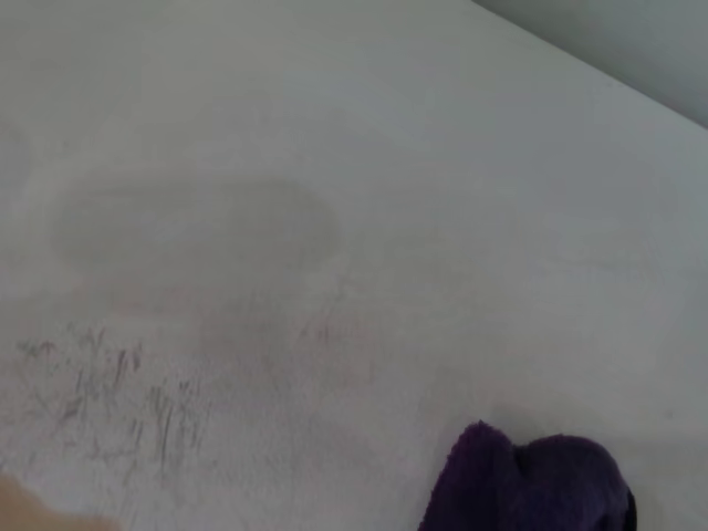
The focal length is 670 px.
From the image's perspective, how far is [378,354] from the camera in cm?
26.7

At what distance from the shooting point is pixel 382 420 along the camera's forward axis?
254mm

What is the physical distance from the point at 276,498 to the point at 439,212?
0.144 meters

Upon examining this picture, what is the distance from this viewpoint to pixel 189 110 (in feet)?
1.024

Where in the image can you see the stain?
(21, 518)

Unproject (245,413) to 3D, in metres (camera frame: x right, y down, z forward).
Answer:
(-0.043, 0.054, 0.246)

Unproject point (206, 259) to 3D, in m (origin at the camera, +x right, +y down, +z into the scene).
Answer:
(-0.064, -0.003, 0.275)

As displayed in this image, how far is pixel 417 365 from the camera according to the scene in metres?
0.268

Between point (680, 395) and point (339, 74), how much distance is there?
21.7 centimetres

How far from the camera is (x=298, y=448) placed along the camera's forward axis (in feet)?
0.799

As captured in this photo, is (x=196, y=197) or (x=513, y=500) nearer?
(x=513, y=500)

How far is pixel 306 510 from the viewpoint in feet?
0.767

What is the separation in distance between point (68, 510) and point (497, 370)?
16.5 cm

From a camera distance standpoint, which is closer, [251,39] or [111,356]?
[111,356]

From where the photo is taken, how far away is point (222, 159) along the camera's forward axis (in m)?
0.301

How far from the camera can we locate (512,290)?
0.965ft

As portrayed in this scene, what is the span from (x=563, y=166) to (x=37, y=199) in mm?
241
